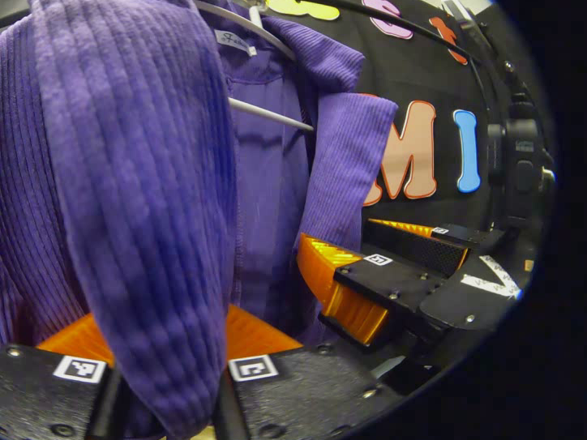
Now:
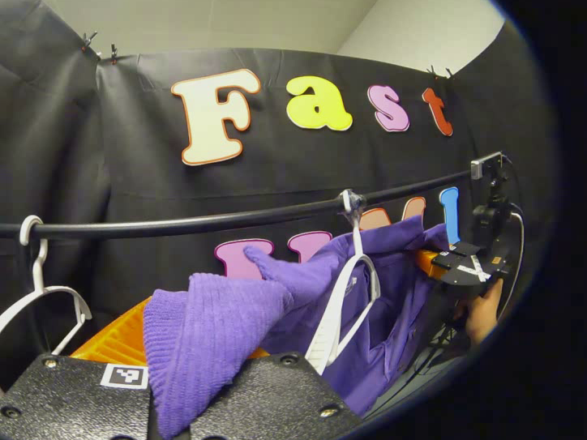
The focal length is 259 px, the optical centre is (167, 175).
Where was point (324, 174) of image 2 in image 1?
hidden
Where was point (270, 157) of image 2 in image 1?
hidden
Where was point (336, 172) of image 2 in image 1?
hidden
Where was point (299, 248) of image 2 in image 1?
hidden
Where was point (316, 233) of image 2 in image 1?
hidden
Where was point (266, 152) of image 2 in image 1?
hidden
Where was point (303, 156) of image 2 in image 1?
hidden
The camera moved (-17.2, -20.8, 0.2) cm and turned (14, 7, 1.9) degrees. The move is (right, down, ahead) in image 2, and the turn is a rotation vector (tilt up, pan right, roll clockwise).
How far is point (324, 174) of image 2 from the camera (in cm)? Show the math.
In image 1: hidden, so can't triangulate
Estimated depth ≈ 62.3 cm
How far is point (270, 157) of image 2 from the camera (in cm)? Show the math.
In image 1: hidden, so can't triangulate
Estimated depth ≈ 66.3 cm
